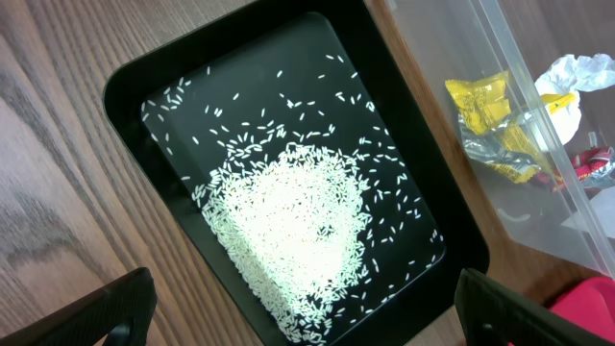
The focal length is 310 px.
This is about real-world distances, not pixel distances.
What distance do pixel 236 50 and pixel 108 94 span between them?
0.096 m

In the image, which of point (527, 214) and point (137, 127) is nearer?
point (137, 127)

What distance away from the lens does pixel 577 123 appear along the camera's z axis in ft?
0.894

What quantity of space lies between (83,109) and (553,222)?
0.356m

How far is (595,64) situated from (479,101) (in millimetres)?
116

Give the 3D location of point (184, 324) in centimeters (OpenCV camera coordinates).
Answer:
(-9.4, 11.5, 23.7)

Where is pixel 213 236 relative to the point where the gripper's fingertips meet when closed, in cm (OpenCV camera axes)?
(-7.0, 1.3, 13.9)

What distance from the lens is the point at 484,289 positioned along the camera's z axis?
8.0 centimetres

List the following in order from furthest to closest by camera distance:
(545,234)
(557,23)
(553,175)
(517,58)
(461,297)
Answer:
(557,23) > (545,234) > (553,175) > (517,58) > (461,297)

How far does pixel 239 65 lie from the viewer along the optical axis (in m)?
0.238

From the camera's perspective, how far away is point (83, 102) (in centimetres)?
21.5

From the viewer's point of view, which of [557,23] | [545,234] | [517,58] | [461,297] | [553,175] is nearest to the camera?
[461,297]

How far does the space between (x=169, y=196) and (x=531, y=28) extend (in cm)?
36.6

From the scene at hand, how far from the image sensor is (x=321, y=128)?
0.255 metres

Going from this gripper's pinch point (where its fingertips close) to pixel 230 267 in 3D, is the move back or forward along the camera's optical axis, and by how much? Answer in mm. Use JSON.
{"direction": "forward", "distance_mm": 141}

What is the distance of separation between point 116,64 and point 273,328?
0.756ft

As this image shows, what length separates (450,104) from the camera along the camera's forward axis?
0.281 metres

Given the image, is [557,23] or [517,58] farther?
[557,23]

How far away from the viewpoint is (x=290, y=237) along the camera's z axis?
250mm

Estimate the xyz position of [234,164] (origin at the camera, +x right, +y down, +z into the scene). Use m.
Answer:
(-0.056, -0.007, 0.239)

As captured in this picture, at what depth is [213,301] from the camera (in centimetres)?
24.2

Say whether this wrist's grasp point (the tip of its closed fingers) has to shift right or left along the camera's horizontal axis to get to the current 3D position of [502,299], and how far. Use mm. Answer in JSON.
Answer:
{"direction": "right", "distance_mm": 47}

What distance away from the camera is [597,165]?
0.274m

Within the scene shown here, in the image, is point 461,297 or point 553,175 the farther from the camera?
point 553,175

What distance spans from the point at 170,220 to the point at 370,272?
0.169 metres

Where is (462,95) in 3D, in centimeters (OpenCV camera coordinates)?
(13.2, -6.7, 26.5)

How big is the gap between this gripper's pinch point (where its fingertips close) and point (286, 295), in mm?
170
